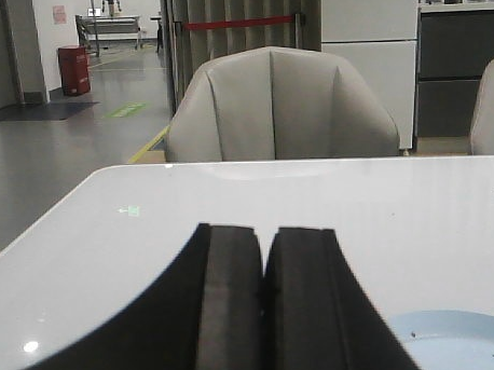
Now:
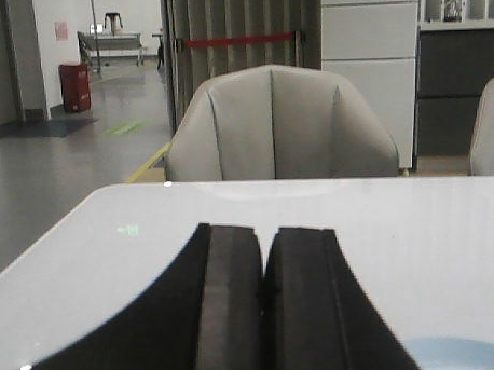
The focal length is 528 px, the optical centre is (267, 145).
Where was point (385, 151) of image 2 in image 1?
[385, 132]
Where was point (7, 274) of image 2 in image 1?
[8, 252]
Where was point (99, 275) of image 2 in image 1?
[100, 253]
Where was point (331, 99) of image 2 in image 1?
[331, 81]
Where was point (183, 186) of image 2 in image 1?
[184, 166]
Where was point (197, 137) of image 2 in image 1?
[197, 118]
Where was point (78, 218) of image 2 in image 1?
[78, 198]
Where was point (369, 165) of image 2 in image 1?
[369, 146]
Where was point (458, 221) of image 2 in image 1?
[458, 199]
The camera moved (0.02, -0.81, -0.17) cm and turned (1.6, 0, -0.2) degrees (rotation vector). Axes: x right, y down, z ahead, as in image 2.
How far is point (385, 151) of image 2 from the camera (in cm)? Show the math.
Same point in image 1: (385, 132)
Lens distortion: small
Corrected for the turn = (385, 132) rotated by (-1.6, 0, 0.2) degrees = (385, 147)
Parallax in y = 147 − 151 = -4 px, too small to triangulate
Depth ≈ 108.9 cm
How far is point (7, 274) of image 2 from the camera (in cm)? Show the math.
Same point in image 1: (8, 252)
Lens distortion: small
Corrected for the turn = (8, 252) rotated by (-1.6, 0, 0.2) degrees = (6, 267)
Parallax in y = 267 − 274 = -7 px, too small to triangulate
Depth ≈ 61.6 cm
